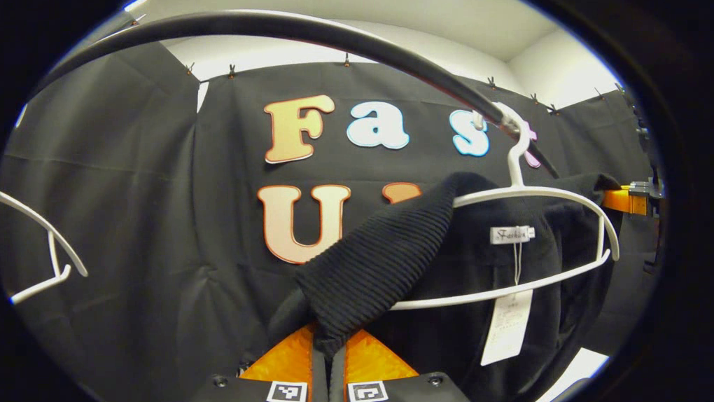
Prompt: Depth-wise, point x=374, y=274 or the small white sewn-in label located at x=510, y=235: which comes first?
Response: Point x=374, y=274, by the look of it.

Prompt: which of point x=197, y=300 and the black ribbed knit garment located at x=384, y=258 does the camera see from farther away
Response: The farther one is point x=197, y=300.

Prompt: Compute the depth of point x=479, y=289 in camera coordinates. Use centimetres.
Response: It's roughly 14.0 cm from the lens.

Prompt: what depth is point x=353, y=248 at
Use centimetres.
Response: It's about 12.8 cm away.

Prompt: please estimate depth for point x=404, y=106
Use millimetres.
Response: Roughly 855 mm from the viewpoint.

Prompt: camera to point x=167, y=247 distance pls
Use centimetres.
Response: About 52.3 cm from the camera.

